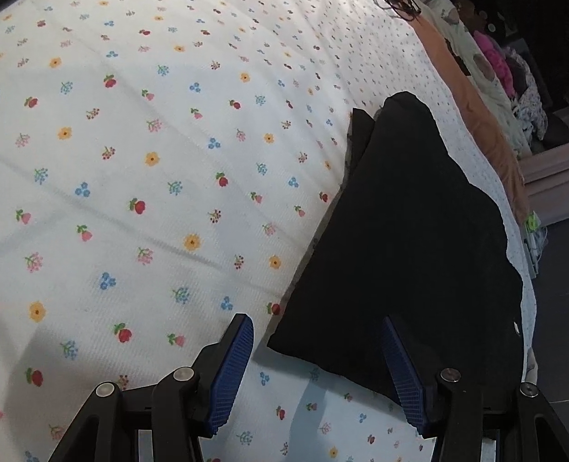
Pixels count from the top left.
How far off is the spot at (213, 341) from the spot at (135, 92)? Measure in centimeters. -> About 13.3 cm, straight-line.
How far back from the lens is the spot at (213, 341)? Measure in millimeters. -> Looks like 126 mm.
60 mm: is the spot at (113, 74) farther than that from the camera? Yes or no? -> yes
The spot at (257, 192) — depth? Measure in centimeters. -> I'd say 16.7 cm.
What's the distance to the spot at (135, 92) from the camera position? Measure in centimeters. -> 12.0 cm or so.
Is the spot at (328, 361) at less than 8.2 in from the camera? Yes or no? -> yes
